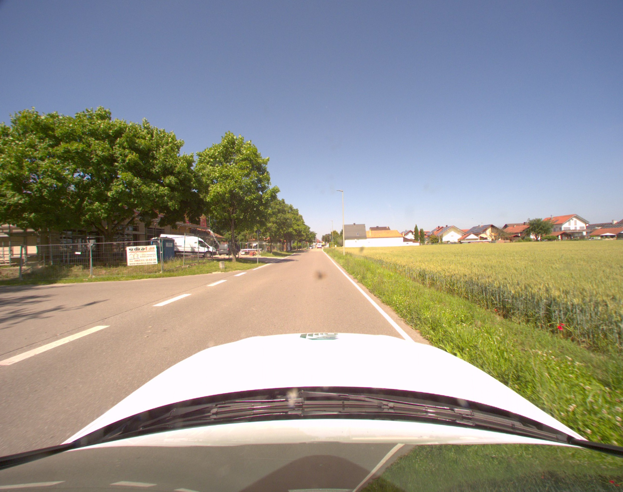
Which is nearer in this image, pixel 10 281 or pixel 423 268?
pixel 423 268

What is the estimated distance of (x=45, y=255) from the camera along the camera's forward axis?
1423cm

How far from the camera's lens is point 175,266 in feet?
45.8

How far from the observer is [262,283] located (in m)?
9.62

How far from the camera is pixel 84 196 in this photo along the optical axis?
14150mm

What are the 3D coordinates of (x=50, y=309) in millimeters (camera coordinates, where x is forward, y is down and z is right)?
(6156, 1697, -7018)

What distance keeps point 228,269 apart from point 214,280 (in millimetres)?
4305

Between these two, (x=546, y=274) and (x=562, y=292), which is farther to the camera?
(x=546, y=274)

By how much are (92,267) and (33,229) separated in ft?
11.7

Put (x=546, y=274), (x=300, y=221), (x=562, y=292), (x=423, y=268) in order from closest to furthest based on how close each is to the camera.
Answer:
1. (x=562, y=292)
2. (x=546, y=274)
3. (x=423, y=268)
4. (x=300, y=221)

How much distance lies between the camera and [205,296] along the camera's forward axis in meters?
7.26

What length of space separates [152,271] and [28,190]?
268 inches

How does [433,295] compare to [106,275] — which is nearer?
[433,295]

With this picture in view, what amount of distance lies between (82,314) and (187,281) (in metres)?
5.06

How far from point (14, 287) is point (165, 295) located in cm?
1011

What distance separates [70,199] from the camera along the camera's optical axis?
47.3 ft

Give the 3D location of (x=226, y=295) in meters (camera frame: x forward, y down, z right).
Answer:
(7.42, 1.61, -2.84)

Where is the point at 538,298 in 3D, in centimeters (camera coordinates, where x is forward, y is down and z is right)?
(413, 95, 395)

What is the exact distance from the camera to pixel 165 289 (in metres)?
8.58

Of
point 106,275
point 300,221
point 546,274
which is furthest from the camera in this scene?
point 300,221

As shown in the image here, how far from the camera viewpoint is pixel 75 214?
15.6 metres

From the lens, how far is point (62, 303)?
6838 millimetres

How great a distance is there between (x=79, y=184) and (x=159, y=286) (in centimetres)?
940
